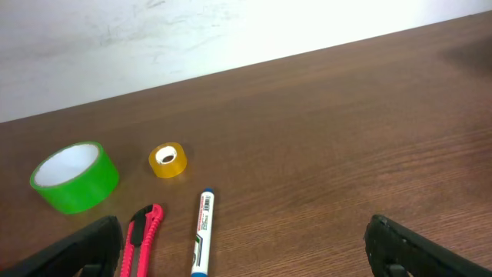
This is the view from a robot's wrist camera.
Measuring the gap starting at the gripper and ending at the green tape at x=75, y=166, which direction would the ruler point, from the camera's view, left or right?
left
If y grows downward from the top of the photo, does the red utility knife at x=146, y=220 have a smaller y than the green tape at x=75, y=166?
no
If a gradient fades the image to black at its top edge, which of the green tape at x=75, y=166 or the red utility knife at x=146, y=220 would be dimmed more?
the green tape
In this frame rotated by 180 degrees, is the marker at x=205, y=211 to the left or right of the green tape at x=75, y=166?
left
